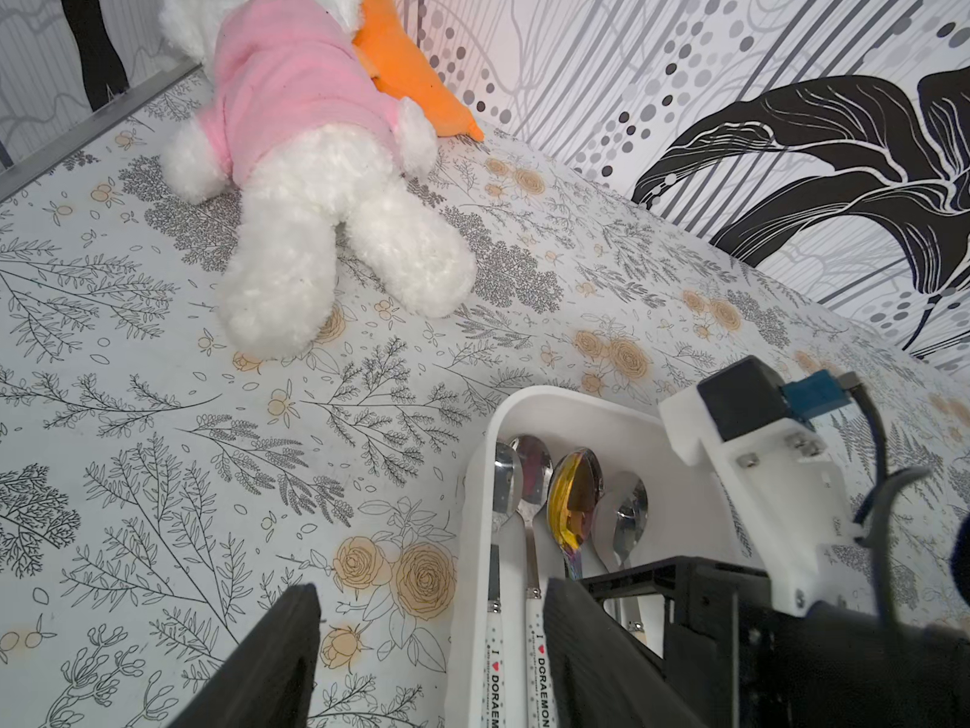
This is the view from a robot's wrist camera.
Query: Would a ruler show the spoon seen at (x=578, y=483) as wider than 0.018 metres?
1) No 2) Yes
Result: 2
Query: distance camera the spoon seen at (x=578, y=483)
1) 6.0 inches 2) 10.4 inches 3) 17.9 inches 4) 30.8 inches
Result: 2
